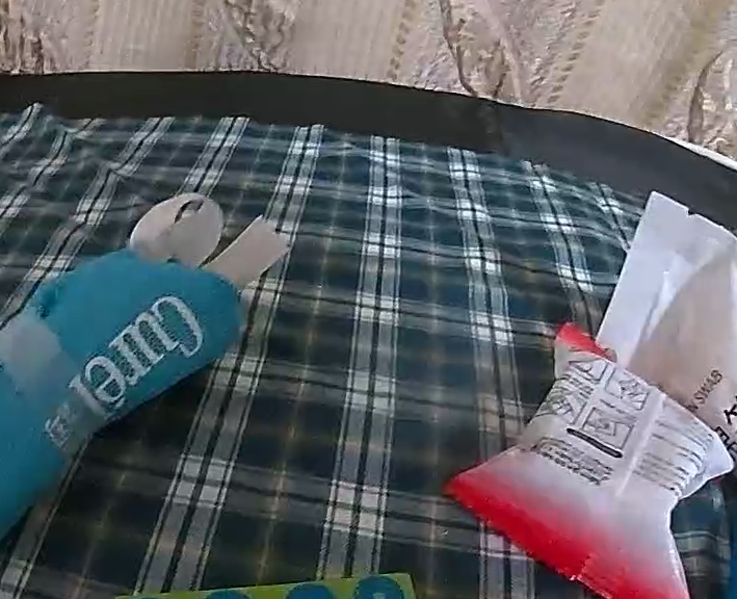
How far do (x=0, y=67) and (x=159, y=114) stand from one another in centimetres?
13.5

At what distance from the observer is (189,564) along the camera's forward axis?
127mm

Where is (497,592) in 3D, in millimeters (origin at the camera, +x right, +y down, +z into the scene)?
(32, 65, 135)

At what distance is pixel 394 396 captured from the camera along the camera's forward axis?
179mm

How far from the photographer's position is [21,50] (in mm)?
345

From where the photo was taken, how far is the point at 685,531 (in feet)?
0.514

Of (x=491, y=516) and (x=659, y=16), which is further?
(x=659, y=16)

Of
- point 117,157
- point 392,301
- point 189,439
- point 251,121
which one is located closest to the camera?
point 189,439

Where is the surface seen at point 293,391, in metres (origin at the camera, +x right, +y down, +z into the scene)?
(-0.020, 0.025, 0.174)

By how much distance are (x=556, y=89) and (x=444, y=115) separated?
8.6 cm

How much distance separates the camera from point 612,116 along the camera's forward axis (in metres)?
0.390

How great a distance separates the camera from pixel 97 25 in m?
0.344

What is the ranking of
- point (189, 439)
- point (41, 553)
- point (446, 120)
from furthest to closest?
point (446, 120), point (189, 439), point (41, 553)

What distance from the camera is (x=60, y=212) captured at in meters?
0.233

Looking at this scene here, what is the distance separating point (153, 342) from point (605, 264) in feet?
0.634

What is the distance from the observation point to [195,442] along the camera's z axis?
0.509ft

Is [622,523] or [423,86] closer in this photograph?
[622,523]

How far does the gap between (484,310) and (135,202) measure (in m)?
0.138

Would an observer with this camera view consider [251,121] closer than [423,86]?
Yes

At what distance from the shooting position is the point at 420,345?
0.649 feet

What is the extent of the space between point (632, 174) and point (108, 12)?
1.026ft

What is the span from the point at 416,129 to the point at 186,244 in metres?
0.209

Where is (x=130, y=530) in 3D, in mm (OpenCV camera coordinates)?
(-53, 52, 131)
